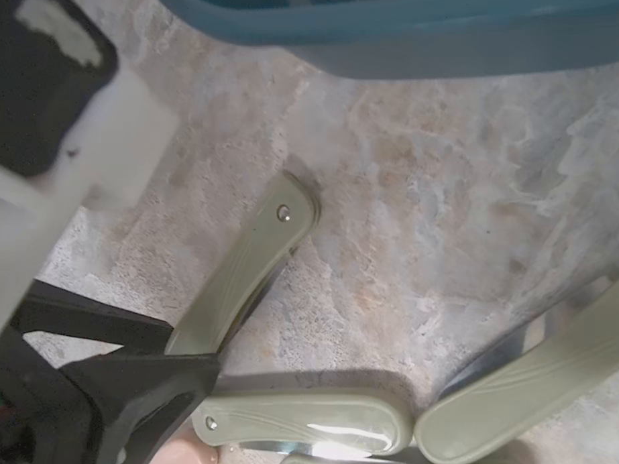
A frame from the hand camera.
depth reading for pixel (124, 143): 0.12 m
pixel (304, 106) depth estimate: 0.19 m
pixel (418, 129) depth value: 0.16 m
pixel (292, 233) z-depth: 0.18 m
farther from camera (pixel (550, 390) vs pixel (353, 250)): Pixel (353, 250)
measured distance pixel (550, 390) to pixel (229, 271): 0.13 m
